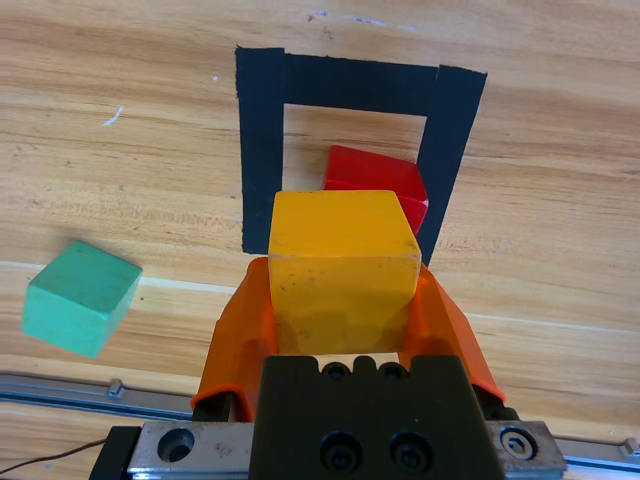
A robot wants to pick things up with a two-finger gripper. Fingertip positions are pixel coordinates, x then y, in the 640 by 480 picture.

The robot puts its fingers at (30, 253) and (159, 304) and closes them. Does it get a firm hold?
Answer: Yes

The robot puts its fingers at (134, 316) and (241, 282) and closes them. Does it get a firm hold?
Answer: No

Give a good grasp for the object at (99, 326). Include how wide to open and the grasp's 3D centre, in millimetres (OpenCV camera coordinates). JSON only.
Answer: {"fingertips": [[39, 265], [148, 309]], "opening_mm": 64, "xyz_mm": [-132, 23, 228]}

